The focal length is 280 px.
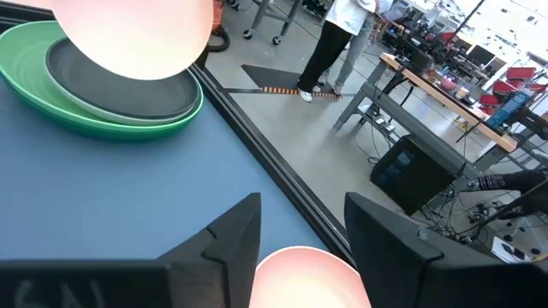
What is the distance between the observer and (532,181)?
216.8 centimetres

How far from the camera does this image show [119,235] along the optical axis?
0.902 ft

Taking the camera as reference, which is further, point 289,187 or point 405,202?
point 405,202

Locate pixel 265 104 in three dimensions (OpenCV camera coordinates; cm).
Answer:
(-9.2, -45.0, 245.1)

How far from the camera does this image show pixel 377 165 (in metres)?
2.318

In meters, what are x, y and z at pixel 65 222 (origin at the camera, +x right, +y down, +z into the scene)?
(-0.199, 0.063, 0.260)

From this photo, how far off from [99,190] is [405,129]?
8.169 feet

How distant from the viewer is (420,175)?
2067 mm

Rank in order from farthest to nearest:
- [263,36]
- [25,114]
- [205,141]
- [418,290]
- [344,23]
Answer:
[263,36], [344,23], [205,141], [25,114], [418,290]

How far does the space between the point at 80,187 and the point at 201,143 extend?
176 mm

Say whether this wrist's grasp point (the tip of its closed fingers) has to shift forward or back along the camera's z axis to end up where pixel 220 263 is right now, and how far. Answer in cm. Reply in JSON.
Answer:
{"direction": "back", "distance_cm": 5.2}

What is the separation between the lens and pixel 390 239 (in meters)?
0.072

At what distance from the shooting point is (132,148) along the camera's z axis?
360 millimetres

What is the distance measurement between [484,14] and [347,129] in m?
2.200

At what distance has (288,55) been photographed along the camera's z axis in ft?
12.197

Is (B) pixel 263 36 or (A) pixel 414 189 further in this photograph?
(B) pixel 263 36

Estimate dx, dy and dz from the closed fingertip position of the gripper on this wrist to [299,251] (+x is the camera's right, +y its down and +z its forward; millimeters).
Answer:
(19, 98, 228)

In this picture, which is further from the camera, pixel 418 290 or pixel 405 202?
pixel 405 202

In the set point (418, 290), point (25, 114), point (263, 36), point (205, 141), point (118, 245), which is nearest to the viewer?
point (418, 290)

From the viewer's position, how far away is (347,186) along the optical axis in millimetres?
2122

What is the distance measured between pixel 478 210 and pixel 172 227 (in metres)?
3.049

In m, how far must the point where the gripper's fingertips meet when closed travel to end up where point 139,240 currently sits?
0.237

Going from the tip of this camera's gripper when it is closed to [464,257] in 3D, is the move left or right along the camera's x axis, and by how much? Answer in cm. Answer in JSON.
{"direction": "right", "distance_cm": 3.0}

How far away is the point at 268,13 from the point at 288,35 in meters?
0.969

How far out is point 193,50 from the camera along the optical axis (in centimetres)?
39.2

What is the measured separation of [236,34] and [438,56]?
2.225m

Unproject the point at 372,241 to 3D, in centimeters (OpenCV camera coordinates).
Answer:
(2.9, 2.5, 8.1)
